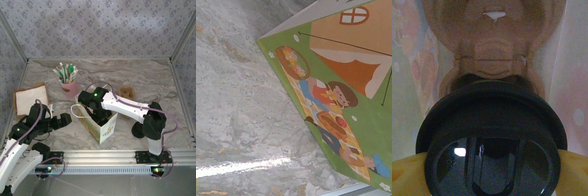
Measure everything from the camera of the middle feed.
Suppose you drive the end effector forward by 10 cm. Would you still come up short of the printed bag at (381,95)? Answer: No.
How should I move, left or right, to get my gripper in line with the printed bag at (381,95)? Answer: Looks like right.
